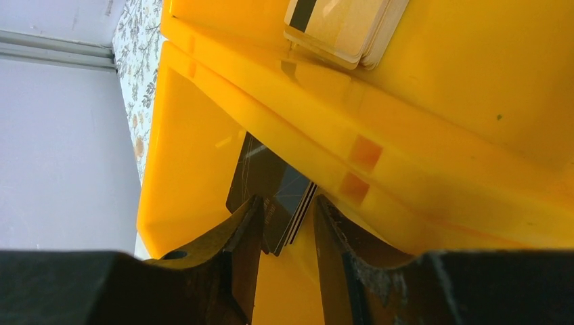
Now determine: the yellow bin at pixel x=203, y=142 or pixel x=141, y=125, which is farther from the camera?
pixel x=141, y=125
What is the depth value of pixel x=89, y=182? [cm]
46.2 centimeters
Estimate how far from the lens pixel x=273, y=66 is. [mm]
105 millimeters
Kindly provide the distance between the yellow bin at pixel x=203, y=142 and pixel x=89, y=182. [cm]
40.0 centimeters
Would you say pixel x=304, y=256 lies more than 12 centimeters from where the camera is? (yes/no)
yes
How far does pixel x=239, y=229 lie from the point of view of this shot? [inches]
3.8 inches
